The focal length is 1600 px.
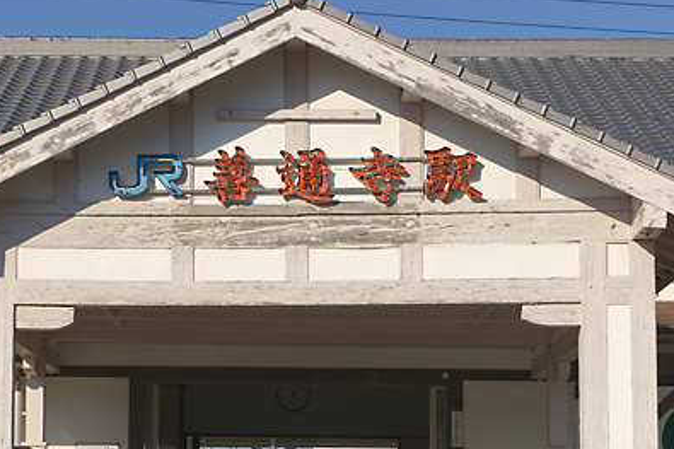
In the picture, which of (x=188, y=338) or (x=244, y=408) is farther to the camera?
(x=244, y=408)

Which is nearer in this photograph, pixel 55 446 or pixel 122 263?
pixel 122 263

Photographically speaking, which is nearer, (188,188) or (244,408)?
(188,188)

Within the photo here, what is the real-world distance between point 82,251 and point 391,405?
46.7 ft

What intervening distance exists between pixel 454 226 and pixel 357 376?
233 inches

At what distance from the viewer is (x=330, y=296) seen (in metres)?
13.6

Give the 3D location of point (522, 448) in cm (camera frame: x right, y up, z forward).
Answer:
(224, -270, 1947)

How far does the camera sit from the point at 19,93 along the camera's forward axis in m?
24.5

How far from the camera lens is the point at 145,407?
1940 cm

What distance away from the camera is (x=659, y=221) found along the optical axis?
13.2m

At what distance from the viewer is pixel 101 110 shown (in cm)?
1332

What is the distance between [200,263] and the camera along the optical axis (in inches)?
537

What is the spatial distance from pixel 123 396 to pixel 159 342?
107 cm

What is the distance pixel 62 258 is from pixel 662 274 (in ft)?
18.1

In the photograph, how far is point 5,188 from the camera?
1358cm

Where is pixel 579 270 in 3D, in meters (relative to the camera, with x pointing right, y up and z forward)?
(2.03, -0.39, 13.62)

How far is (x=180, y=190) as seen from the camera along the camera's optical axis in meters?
13.6

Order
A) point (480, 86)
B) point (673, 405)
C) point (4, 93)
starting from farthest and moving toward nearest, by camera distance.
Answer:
point (4, 93)
point (673, 405)
point (480, 86)

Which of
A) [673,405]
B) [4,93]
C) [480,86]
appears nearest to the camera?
[480,86]

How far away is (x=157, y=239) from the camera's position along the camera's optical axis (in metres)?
13.6

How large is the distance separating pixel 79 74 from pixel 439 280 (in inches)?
530

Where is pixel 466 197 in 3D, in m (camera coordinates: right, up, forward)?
(1.09, 0.23, 13.71)

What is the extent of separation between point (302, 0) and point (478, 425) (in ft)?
25.2
